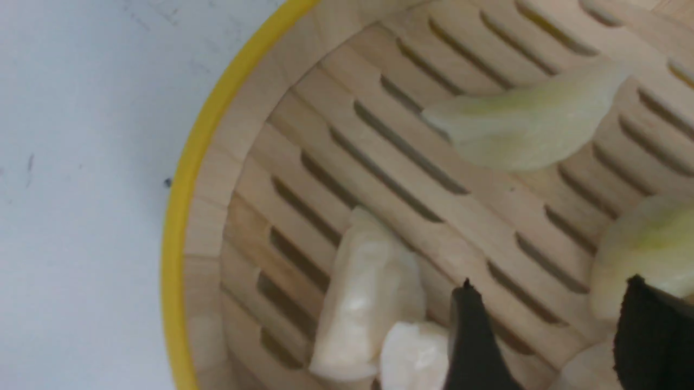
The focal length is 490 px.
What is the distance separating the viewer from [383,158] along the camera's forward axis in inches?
6.79

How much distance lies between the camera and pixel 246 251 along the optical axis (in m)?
0.171

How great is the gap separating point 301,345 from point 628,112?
5.31 inches

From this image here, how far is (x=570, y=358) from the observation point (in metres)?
0.157

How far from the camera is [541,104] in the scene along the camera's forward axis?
165mm

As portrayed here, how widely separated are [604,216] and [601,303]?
1.11 inches

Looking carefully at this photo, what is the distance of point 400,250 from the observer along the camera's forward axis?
0.536 feet

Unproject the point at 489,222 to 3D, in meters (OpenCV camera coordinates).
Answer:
(0.047, 0.007, 0.165)

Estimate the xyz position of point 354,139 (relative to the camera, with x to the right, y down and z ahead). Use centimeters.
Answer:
(0.2, -2.2, 17.4)

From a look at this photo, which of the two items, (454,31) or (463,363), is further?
(454,31)

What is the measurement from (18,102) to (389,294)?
0.162 meters

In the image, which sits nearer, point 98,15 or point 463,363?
point 463,363

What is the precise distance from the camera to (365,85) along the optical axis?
17.7 centimetres

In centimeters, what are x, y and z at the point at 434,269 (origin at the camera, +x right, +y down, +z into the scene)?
(2.9, 2.3, 16.5)

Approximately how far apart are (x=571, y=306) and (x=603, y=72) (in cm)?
7.9

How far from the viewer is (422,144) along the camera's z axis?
17.1 centimetres

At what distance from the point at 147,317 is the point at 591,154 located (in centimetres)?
16.4

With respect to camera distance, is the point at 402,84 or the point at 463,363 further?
the point at 402,84

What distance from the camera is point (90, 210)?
18.3 centimetres

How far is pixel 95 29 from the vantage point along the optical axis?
195 mm
